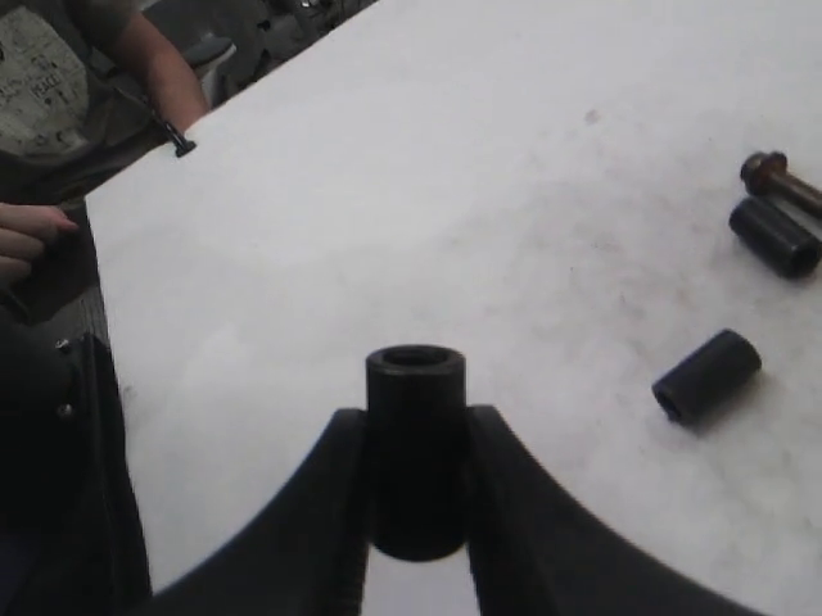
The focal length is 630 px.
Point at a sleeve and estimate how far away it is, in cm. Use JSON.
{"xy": [415, 379], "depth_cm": 10.6}
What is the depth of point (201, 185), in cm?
55.2
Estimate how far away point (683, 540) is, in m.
0.20
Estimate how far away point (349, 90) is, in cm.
55.9
